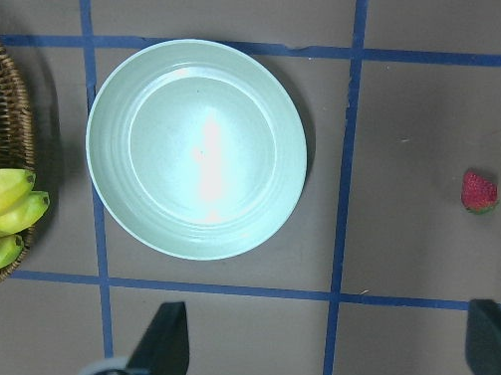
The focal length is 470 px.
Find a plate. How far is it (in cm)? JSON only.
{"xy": [197, 149], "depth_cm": 42.9}
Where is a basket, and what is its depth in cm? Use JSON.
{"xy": [7, 144], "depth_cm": 43.4}
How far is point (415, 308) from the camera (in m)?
0.472
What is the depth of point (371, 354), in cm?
49.0
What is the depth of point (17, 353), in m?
0.512
